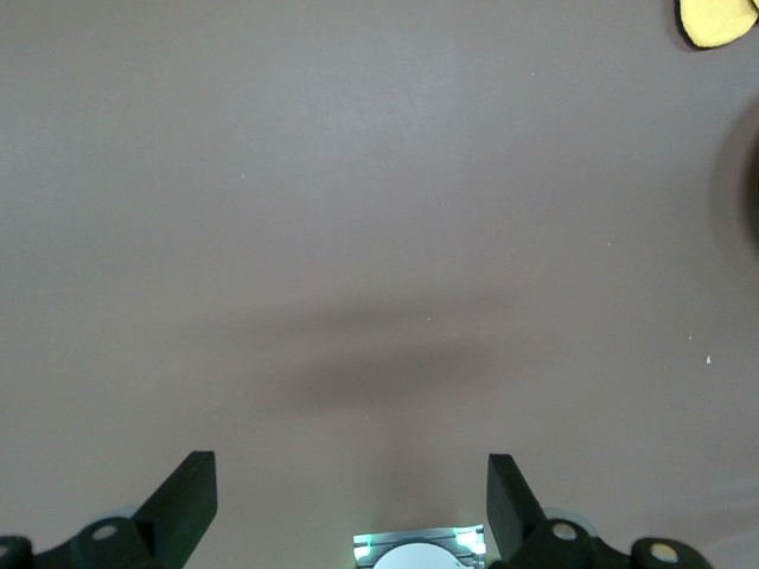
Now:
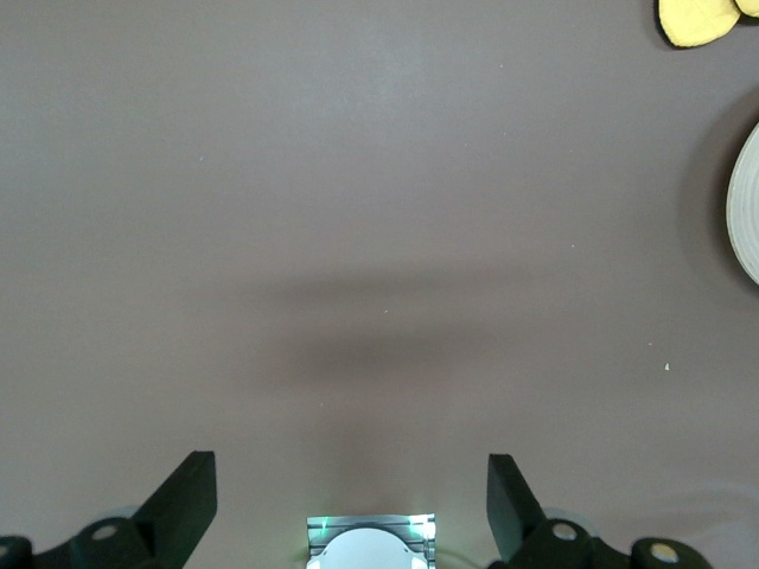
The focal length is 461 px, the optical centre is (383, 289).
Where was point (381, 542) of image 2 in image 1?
[430, 558]
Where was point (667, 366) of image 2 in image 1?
[708, 359]
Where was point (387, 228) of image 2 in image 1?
[427, 235]
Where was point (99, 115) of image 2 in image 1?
[141, 137]
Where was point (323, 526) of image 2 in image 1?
[369, 545]
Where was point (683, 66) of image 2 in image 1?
[706, 66]
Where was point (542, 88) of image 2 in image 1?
[572, 93]
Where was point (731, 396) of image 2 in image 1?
out of view
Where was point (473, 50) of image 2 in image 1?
[505, 60]
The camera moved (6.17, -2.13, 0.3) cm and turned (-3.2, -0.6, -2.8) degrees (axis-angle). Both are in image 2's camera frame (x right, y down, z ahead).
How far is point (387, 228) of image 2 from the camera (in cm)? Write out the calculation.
In image 1: (427, 235)
Lens distortion: small
Without the rotation = (427, 235) rotated by (3.2, 0.6, 2.8) degrees = (435, 211)
Shift in x = 435 - 387 = 48 px
Pixels from centre = 435 - 383 = 52 px
Depth = (focal length × move right - pixels from centre × move ahead) / shift = (461 × 6.17 - 52 × 0.3) / 48 = (2844.37 - 15.6) / 48 = 2828.77 / 48 = 58.9 cm
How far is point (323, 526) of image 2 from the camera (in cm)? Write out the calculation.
In image 1: (369, 545)
Lens distortion: small
Without the rotation = (369, 545) rotated by (3.2, 0.6, 2.8) degrees = (363, 511)
Shift in x = 363 - 323 = 40 px
Pixels from centre = 363 - 383 = -20 px
Depth = (focal length × move right - pixels from centre × move ahead) / shift = (461 × 6.17 - (-20) × 0.3) / 40 = (2844.37 - (-6)) / 40 = 2850.37 / 40 = 71.3 cm
